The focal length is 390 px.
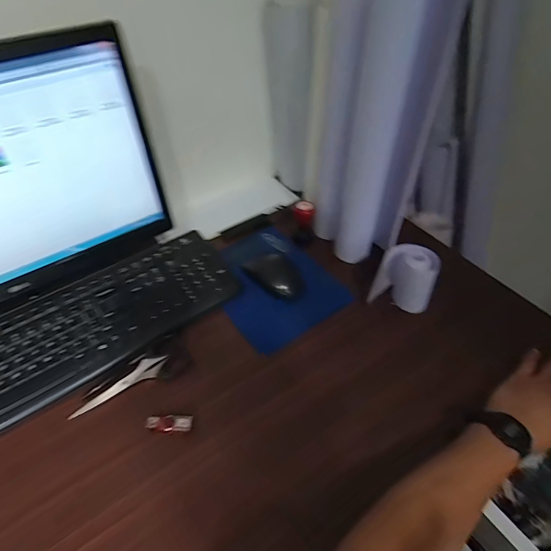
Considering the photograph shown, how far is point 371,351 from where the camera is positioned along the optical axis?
642mm

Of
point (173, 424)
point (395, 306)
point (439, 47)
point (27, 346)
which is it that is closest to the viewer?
point (439, 47)

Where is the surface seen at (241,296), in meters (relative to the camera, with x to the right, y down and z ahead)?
(-0.053, 0.033, 0.608)

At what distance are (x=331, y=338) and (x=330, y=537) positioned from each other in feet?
1.015

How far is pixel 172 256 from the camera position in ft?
2.069

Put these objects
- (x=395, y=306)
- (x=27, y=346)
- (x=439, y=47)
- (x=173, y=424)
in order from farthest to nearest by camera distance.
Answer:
(x=395, y=306)
(x=27, y=346)
(x=173, y=424)
(x=439, y=47)

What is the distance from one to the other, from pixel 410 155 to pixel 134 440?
1.604 feet

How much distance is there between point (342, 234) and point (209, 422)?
358 millimetres

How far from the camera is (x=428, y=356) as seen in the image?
0.596 m

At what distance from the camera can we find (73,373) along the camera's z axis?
51.2 centimetres

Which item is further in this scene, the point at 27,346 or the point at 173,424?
the point at 27,346

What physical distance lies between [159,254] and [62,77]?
286 millimetres

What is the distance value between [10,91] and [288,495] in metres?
0.518

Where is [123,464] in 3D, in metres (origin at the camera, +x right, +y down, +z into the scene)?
(-0.171, 0.213, 0.443)

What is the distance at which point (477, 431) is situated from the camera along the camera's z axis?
421 millimetres

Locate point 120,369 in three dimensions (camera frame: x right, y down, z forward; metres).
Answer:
(-0.205, 0.123, 0.520)

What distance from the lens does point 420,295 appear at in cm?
57.0

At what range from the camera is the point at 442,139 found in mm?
854

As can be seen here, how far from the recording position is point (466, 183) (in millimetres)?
882

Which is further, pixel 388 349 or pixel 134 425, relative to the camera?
pixel 388 349

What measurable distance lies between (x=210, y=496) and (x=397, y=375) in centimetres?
33.9

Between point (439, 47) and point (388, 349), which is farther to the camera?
point (388, 349)

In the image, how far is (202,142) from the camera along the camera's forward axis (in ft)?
2.259
